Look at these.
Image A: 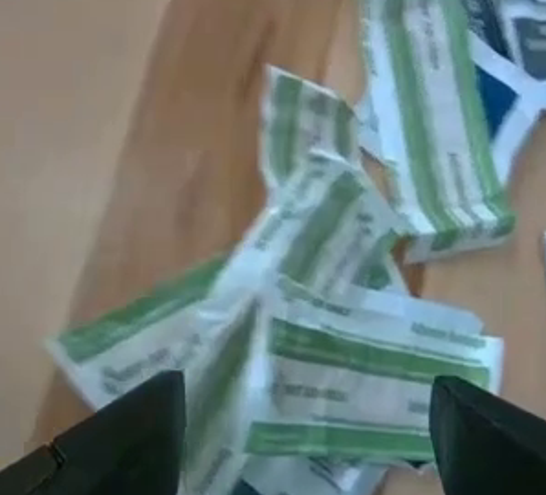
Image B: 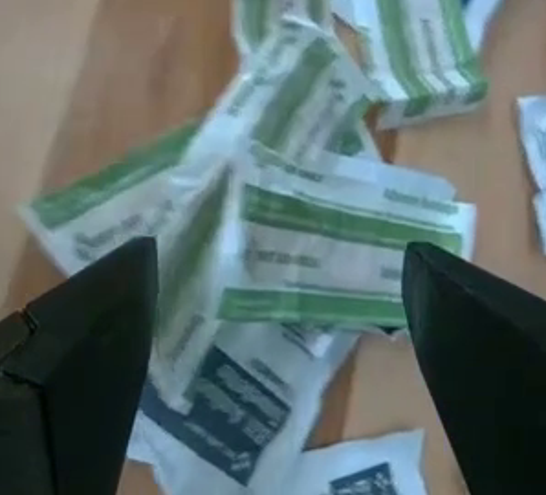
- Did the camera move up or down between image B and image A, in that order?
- Up.
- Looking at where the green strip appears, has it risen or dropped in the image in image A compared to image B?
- Dropped.
